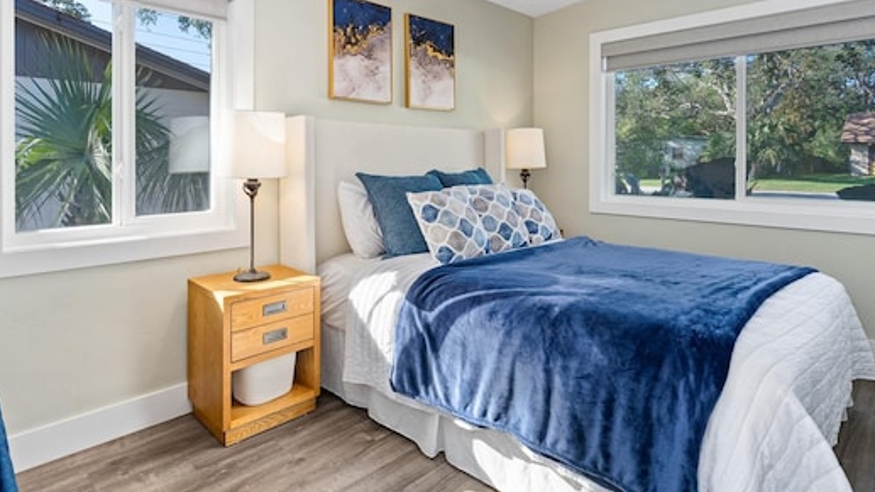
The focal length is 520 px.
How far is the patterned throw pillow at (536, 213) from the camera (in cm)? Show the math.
Edge pixels: (526, 189), (547, 242)
True size ≈ 33.6 cm
Size in the image = √((547 - 526)² + (242 - 189)²) = 57 px
Depth = focal length · true size / size in the image = 520 · 33.6 / 57 = 306.5 cm
